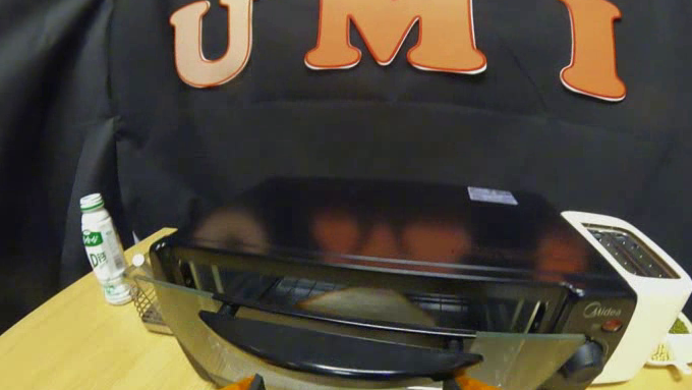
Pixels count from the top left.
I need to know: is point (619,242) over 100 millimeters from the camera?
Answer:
Yes
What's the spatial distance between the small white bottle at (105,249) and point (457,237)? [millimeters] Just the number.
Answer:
443
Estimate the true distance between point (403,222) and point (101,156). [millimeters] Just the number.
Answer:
952
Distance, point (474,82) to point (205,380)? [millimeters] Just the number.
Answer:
644
